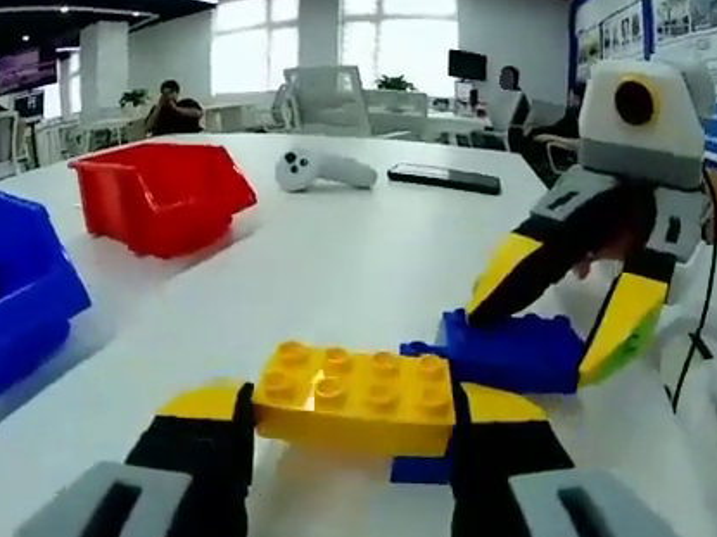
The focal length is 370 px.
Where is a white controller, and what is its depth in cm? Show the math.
Pixel: (301, 168)
Opposite edges: (275, 170), (374, 170)
Span in the image = 374 - 275 = 99 px
Real span: about 12.7 cm
Distance = focal length * real span / span in the image = 370 * 12.7 / 99 = 47.5 cm
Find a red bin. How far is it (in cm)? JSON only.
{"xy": [147, 211], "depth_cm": 25.6}
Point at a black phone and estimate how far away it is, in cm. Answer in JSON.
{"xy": [412, 173], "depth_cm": 51.6}
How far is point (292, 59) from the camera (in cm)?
470.0
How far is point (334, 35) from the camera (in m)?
4.42
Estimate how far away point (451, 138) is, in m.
2.11
